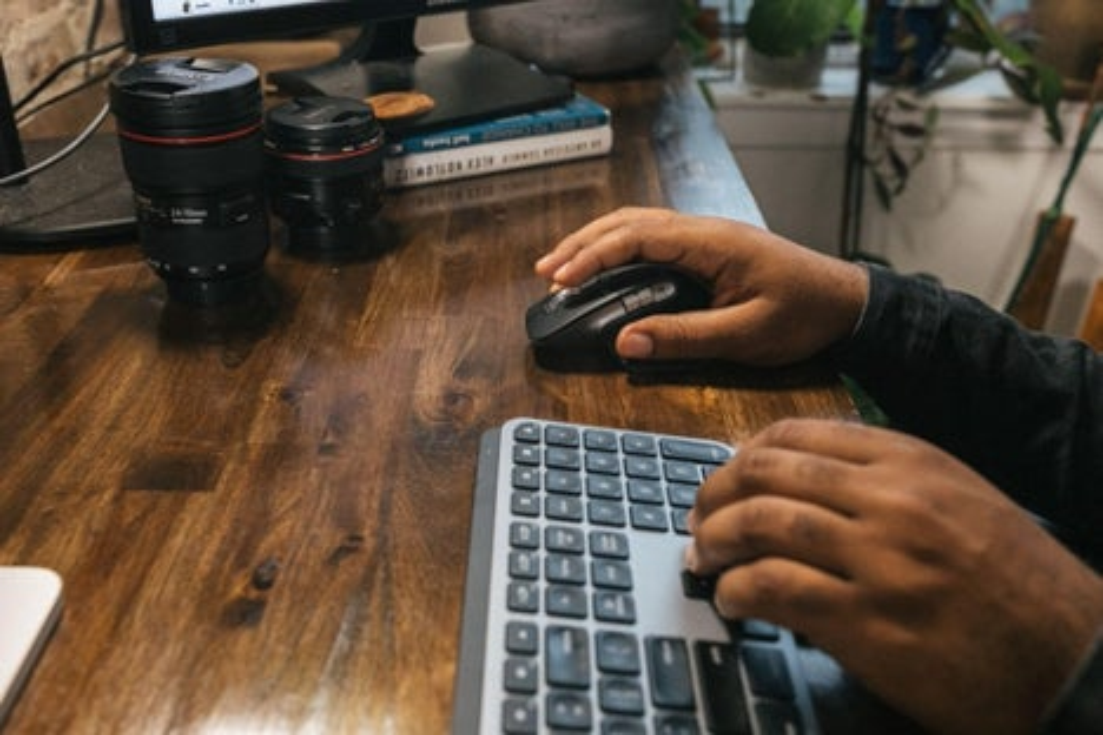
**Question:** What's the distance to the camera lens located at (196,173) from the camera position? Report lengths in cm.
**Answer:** 104.1

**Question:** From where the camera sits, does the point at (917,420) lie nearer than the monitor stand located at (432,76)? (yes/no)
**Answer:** Yes.

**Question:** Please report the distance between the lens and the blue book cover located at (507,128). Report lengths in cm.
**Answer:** 129.8

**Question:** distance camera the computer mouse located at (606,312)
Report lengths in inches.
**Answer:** 41.0

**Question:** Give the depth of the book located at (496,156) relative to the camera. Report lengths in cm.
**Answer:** 130.2

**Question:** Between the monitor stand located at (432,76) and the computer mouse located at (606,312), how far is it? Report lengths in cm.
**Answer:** 39.7

